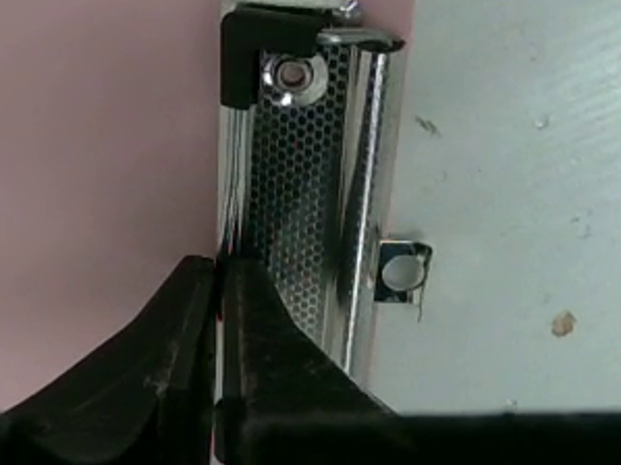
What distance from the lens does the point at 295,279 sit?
14.7 centimetres

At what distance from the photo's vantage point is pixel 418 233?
14.5 centimetres

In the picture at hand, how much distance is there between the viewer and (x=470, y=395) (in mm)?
162

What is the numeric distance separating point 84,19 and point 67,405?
74mm

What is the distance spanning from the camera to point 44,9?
0.131m

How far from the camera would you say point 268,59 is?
0.416 ft

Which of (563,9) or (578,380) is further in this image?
(578,380)

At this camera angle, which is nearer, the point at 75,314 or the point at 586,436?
the point at 586,436

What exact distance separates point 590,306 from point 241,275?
6.4 centimetres

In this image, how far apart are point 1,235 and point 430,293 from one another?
83 mm

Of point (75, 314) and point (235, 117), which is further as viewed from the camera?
point (75, 314)

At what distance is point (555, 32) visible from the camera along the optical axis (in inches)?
4.88

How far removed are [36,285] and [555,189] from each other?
0.100m

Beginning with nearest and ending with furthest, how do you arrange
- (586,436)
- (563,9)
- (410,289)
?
(586,436), (563,9), (410,289)

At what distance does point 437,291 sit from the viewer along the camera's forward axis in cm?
15.0

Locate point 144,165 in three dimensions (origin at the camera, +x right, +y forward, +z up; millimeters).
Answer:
(-30, 144, 12)

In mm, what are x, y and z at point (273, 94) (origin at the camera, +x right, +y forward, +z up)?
(-6, 130, 22)

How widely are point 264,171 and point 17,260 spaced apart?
5.7 centimetres

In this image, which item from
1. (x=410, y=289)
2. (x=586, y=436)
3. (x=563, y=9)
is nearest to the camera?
(x=586, y=436)

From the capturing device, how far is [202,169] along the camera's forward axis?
0.468 feet

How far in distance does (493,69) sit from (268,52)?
35 millimetres

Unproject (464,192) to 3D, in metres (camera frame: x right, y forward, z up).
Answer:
(0.026, 0.140, 0.007)

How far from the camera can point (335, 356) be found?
5.92 inches
